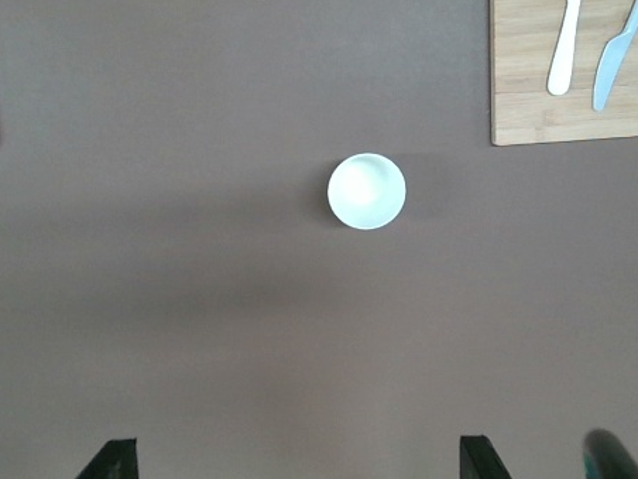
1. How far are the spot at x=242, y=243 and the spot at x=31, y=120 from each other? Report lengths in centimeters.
27.1 cm.
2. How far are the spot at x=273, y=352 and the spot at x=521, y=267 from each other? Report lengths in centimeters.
31.5 cm.
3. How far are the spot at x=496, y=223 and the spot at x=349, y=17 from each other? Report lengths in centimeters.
28.0 cm.
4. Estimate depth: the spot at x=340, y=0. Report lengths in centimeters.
57.7 cm.
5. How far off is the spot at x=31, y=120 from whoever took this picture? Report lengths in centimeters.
62.0 cm.
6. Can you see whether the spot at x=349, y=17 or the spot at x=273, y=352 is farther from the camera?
The spot at x=273, y=352.
